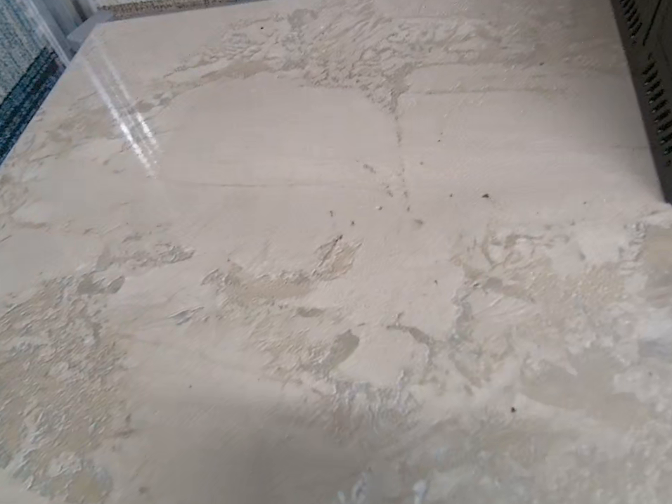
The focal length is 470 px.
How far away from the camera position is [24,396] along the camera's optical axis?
203 millimetres

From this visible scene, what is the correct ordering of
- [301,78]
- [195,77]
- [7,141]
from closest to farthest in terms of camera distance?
[301,78] < [195,77] < [7,141]

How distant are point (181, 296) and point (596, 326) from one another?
6.93 inches

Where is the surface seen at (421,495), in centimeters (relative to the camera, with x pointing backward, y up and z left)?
(-15.0, -7.6, -2.8)

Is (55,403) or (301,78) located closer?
(55,403)

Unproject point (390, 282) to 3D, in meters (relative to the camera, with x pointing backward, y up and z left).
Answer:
(-0.204, -0.013, -0.023)

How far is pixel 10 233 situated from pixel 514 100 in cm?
29.1

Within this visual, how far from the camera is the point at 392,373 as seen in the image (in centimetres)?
17.9

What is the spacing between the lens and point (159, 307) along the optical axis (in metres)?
0.219

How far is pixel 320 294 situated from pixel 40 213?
187 mm

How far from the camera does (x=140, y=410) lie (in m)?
0.188

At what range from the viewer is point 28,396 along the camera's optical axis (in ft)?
0.666

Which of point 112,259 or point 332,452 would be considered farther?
point 112,259

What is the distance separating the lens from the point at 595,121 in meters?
0.238

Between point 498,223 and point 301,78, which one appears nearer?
point 498,223

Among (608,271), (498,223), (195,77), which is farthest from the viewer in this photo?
(195,77)

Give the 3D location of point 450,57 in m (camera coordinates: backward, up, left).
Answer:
(-0.293, 0.107, -0.068)

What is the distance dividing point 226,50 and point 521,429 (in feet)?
0.997

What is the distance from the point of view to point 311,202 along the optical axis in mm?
242

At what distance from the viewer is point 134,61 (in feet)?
1.206

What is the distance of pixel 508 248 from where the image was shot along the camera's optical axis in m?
0.203

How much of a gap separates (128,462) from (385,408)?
3.95 inches

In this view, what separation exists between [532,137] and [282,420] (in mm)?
176
